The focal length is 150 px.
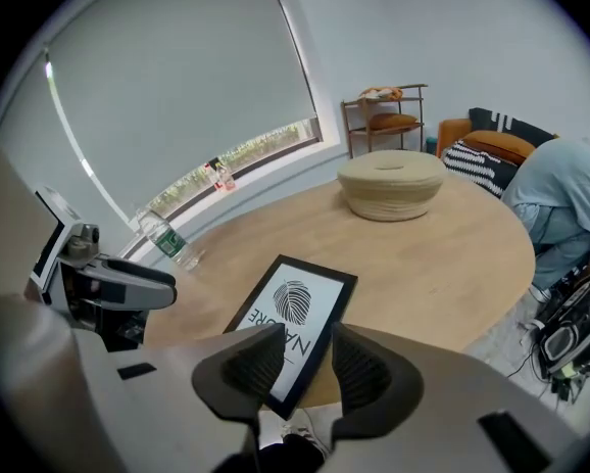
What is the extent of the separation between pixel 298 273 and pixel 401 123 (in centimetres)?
156.7

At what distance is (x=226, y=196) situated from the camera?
42.72 inches

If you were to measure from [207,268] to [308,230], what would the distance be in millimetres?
281

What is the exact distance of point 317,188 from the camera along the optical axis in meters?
0.49

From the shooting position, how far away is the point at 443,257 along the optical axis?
0.624 ft

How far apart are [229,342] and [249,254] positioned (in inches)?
11.75

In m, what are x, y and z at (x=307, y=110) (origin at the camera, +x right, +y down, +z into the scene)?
(0.097, -1.122, 1.180)

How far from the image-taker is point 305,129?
4.623ft

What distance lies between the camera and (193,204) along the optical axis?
4.183 feet

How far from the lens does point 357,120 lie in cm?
116.5

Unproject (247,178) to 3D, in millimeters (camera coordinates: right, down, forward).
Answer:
(-395, -483, 1234)

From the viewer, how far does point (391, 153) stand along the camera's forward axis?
0.31 metres

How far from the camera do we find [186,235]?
1.08 metres

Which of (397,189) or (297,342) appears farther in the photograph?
(397,189)

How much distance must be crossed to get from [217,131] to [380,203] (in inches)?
50.19

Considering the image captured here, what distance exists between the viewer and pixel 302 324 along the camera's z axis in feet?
0.63

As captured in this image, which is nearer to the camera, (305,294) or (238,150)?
(305,294)

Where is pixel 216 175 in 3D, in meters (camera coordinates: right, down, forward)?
(-0.596, -0.469, 1.092)

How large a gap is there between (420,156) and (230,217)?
121.5 centimetres

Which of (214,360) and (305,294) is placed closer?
(214,360)

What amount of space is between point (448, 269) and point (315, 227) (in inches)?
10.55

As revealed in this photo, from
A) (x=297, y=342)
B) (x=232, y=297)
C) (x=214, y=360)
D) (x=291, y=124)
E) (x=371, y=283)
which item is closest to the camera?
(x=214, y=360)

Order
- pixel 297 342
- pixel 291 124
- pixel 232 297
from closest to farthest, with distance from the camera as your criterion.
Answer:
pixel 297 342, pixel 232 297, pixel 291 124
